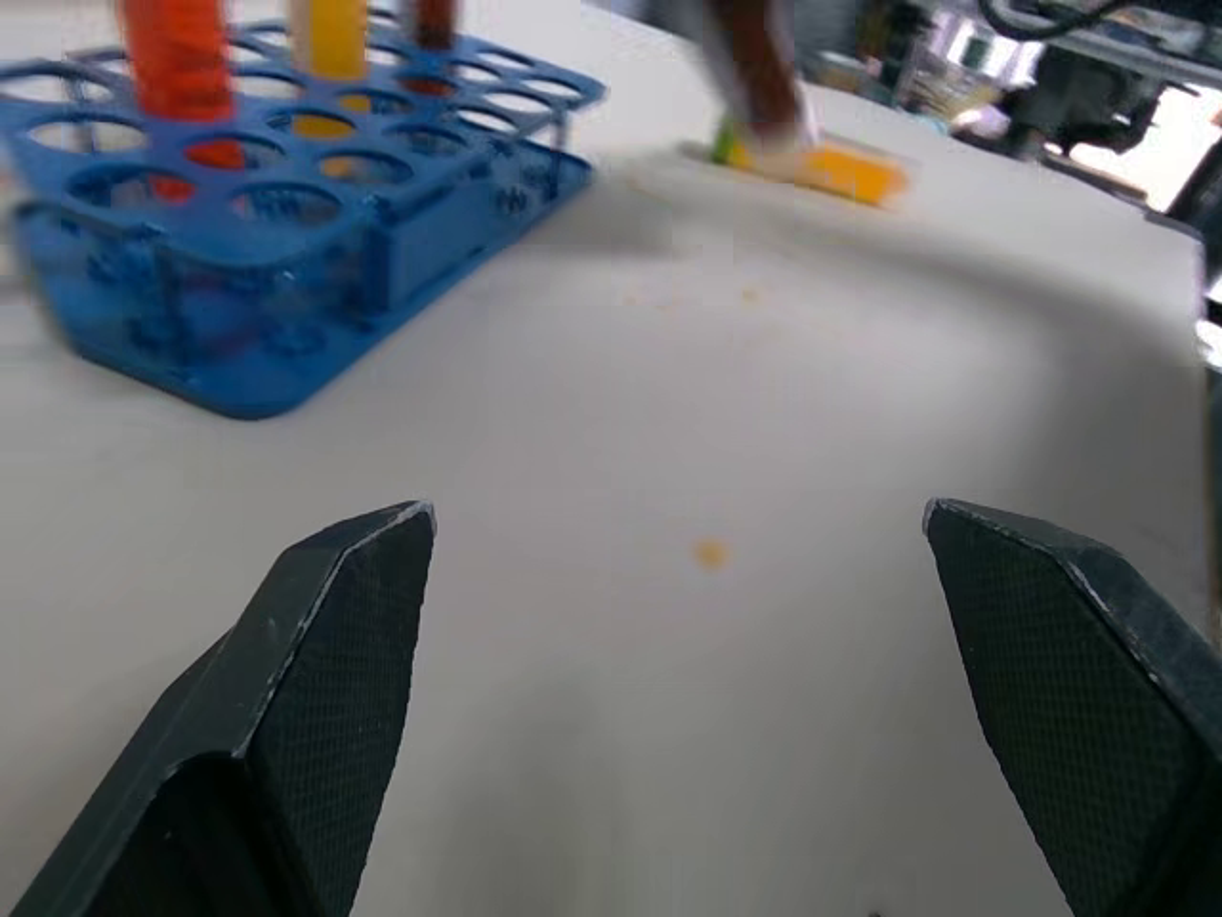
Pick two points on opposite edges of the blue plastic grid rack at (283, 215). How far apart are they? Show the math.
Real size ≈ 23.7 cm
Opposite edges: (25, 259), (589, 165)
Size in the image = √((589 − 25)² + (259 − 165)²) = 572 px
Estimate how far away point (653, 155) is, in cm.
41.9
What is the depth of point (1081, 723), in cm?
6.9
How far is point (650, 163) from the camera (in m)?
0.409
